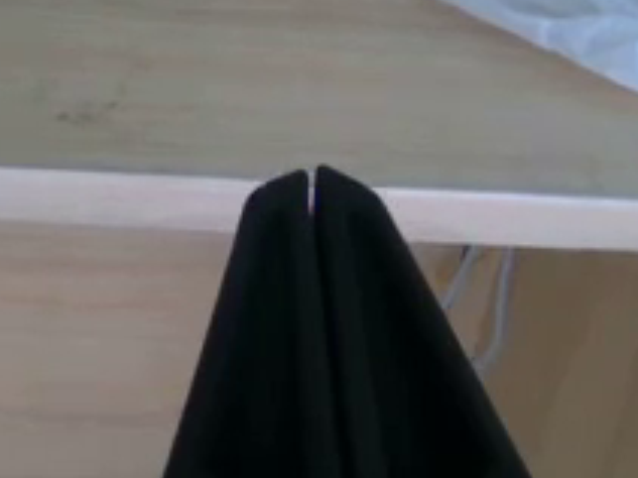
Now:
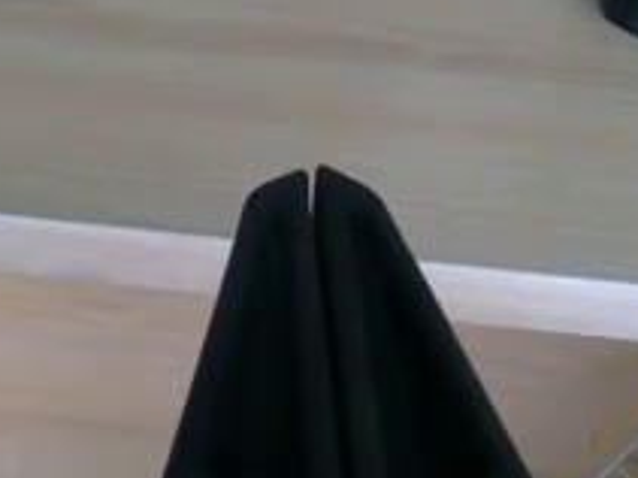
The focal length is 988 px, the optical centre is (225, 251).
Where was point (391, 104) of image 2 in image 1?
out of view
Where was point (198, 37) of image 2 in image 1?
out of view
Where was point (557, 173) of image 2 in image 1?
out of view
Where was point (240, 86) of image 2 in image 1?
out of view
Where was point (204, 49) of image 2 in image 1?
out of view
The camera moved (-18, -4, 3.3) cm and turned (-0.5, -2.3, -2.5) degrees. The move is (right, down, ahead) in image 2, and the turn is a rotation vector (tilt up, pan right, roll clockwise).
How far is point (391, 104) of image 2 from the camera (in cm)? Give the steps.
Same point in image 1: out of view, so can't triangulate
Depth by eye: about 31.7 cm
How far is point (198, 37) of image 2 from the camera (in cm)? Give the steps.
Same point in image 1: out of view, so can't triangulate
Depth by eye: about 34.2 cm
